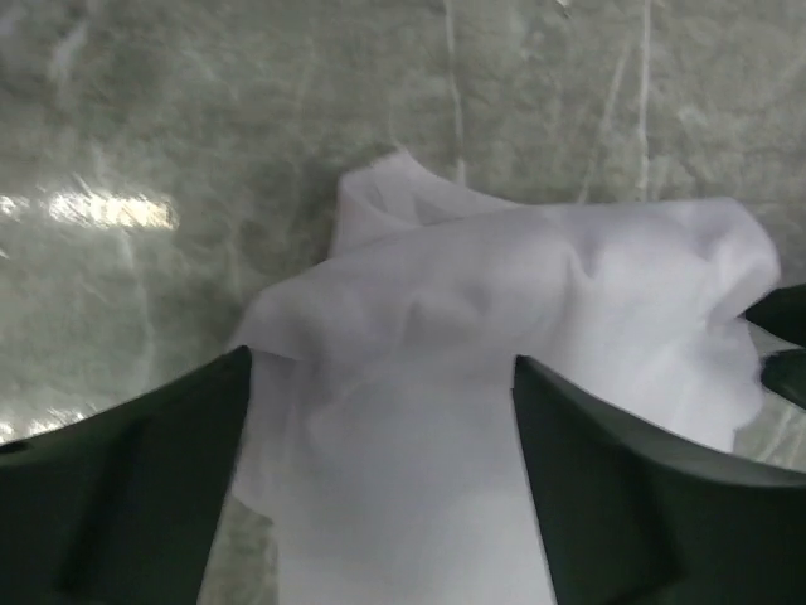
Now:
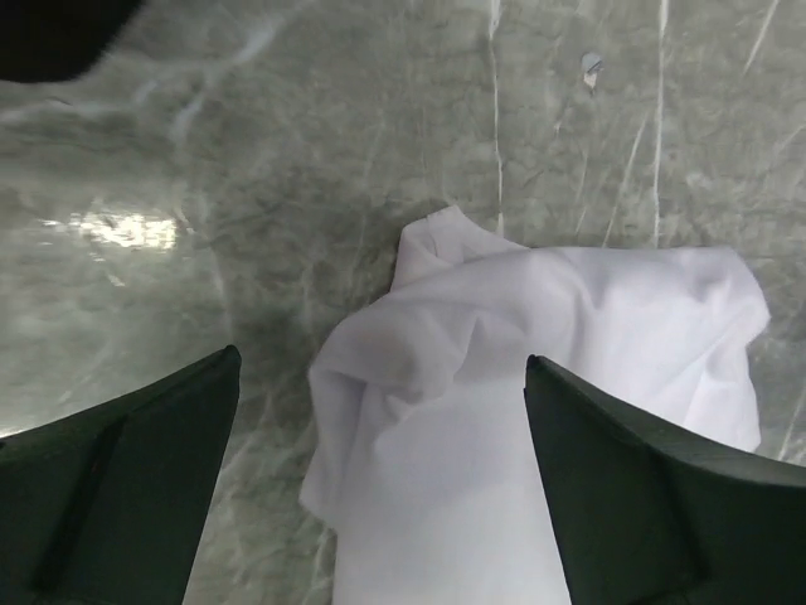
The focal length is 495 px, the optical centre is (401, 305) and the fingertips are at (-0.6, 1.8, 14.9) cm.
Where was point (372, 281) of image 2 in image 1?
[311, 241]
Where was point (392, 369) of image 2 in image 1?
[329, 347]
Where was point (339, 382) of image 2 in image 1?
[266, 361]
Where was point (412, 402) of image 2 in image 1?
[350, 378]
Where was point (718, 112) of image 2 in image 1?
[714, 35]
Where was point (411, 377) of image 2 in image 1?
[352, 355]
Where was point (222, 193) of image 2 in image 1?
[121, 143]
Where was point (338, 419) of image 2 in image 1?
[266, 399]
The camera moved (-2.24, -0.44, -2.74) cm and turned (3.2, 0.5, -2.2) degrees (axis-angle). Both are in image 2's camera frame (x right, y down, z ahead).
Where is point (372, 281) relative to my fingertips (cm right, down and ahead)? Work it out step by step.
In image 1: (311, 241)
Lens distortion: small
With the camera's turn undone = (311, 241) rotated by (-3.2, -0.5, 2.2) degrees = (309, 265)
Disparity in x = 309 − 372 = -63 px
Pixels from centre = 309 − 401 = -92 px
Depth = (focal length × move right − pixels from centre × move ahead) / disparity = (495 × (-2.24) − (-92) × (-2.74)) / (-63) = (-1108.8 − 252.08) / (-63) = -1360.88 / (-63) = 21.6 cm
Right of the camera = (x − centre x) × depth / focal length = (372 − 401) × 21.6 / 495 = -1.3 cm
Down from the camera = (y − centre y) × depth / focal length = (281 − 305) × 21.6 / 495 = -1.0 cm
Offset = (right, down, depth) − fingertips = (-1.3, -1.0, 21.6) − (-0.6, 1.8, 14.9) = (-0.7, -2.8, 6.7) cm
Between the fingers? no
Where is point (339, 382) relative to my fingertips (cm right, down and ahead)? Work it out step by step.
In image 1: (266, 361)
Lens distortion: small
With the camera's turn undone = (266, 361) rotated by (-3.2, -0.5, 2.2) degrees = (258, 384)
Disparity in x = 258 − 339 = -81 px
Pixels from centre = 258 − 401 = -143 px
Depth = (focal length × move right − pixels from centre × move ahead) / disparity = (495 × (-2.24) − (-143) × (-2.74)) / (-81) = (-1108.8 − 391.82) / (-81) = -1500.62 / (-81) = 18.5 cm
Right of the camera = (x − centre x) × depth / focal length = (339 − 401) × 18.5 / 495 = -2.3 cm
Down from the camera = (y − centre y) × depth / focal length = (382 − 305) × 18.5 / 495 = 2.9 cm
Offset = (right, down, depth) − fingertips = (-2.3, 2.9, 18.5) − (-0.6, 1.8, 14.9) = (-1.7, 1.1, 3.6) cm
Between the fingers? no
